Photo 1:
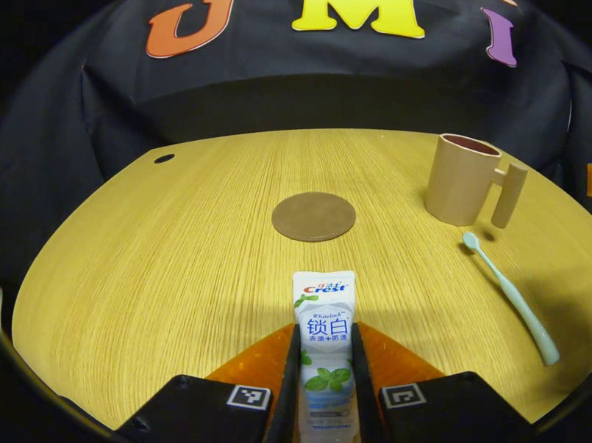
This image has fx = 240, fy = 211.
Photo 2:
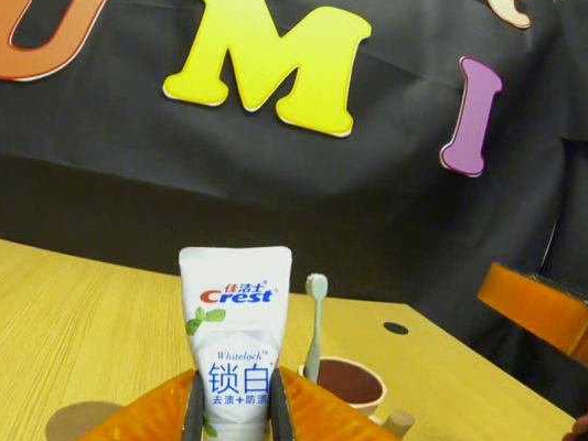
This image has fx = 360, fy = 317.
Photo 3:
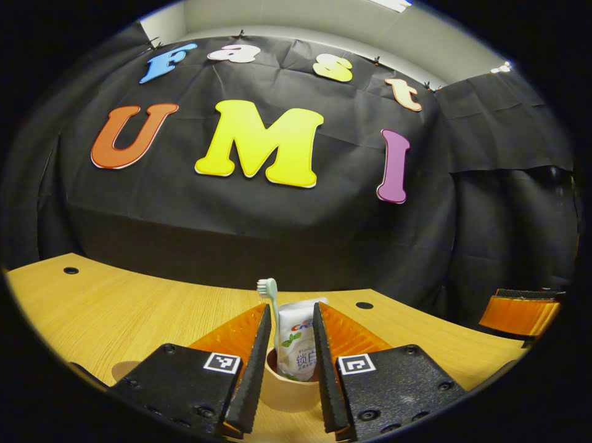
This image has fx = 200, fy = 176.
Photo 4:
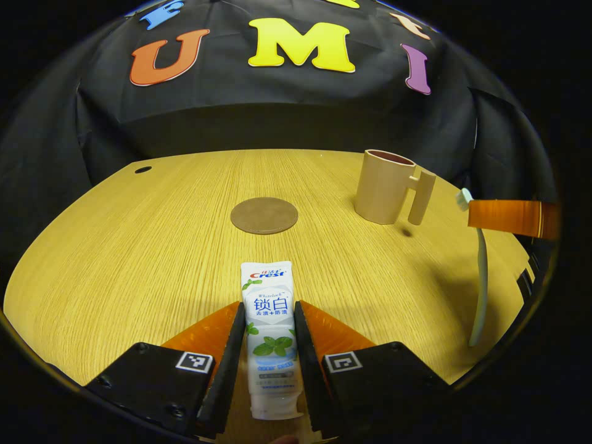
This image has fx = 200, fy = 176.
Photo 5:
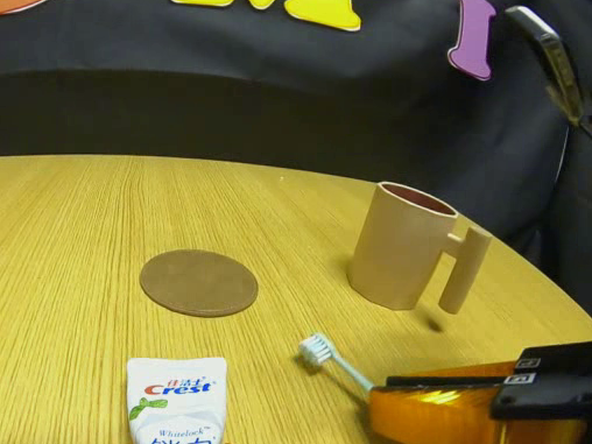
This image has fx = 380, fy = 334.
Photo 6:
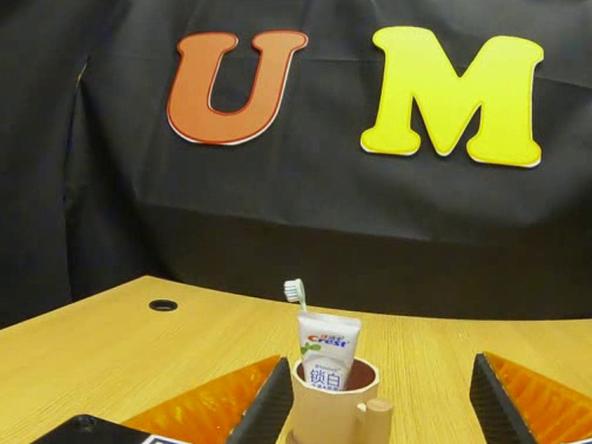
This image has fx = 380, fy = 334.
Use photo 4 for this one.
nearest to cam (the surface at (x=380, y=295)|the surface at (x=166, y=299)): the surface at (x=166, y=299)
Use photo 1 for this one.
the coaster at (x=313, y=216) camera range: 24.6 centimetres
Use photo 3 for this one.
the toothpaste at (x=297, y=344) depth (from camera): 12.7 centimetres
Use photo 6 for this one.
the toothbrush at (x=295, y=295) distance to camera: 33.3 centimetres
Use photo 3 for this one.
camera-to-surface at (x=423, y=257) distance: 62.6 centimetres
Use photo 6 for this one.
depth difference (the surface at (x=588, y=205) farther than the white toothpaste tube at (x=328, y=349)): 27.5 centimetres
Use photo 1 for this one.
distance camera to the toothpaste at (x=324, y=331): 12.4 centimetres
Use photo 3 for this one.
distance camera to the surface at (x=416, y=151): 64.7 centimetres
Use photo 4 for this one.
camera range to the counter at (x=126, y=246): 17.3 centimetres
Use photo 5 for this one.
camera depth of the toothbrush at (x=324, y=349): 20.6 centimetres
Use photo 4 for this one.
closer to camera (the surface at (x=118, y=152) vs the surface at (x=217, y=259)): the surface at (x=217, y=259)
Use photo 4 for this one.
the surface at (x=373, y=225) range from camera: 26.1 centimetres
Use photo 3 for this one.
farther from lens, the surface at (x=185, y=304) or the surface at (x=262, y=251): the surface at (x=262, y=251)
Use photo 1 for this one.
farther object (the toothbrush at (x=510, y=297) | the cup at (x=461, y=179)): the cup
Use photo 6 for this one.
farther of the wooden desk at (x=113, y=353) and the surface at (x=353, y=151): the surface at (x=353, y=151)
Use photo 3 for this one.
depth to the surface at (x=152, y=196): 40.8 centimetres
